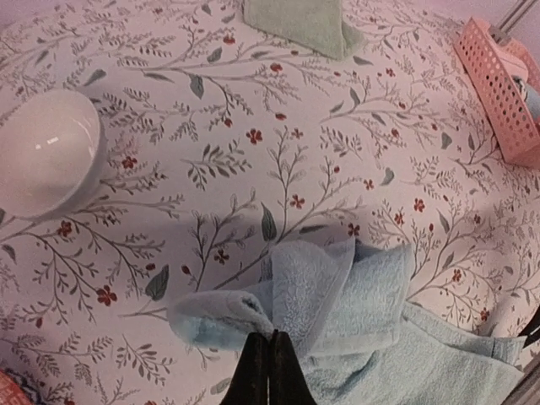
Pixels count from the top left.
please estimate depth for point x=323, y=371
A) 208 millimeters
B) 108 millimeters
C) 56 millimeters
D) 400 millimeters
A
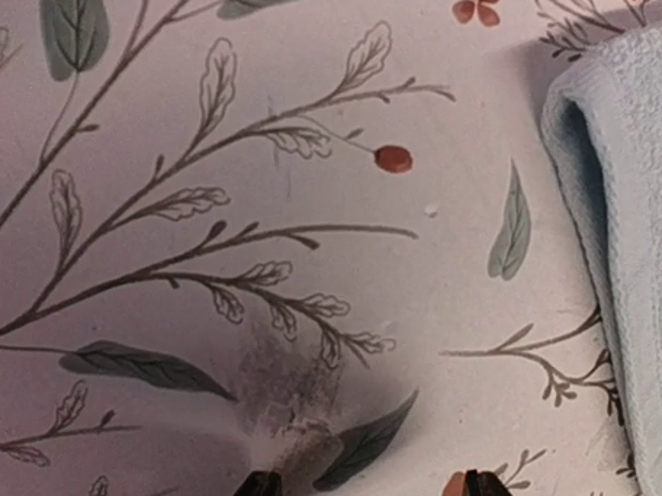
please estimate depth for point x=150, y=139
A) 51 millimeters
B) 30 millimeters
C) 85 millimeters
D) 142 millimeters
C
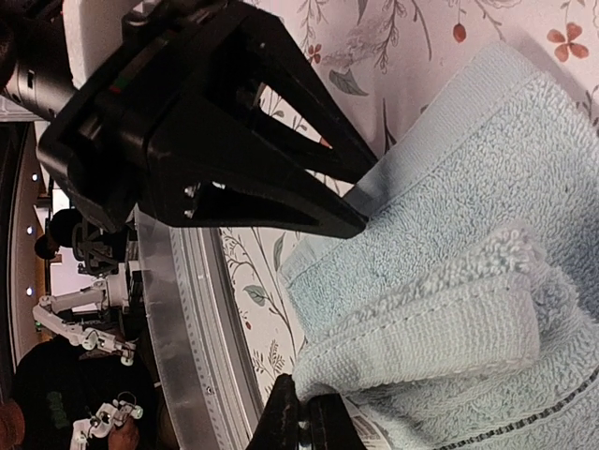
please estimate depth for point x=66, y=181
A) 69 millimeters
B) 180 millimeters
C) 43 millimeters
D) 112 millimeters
A
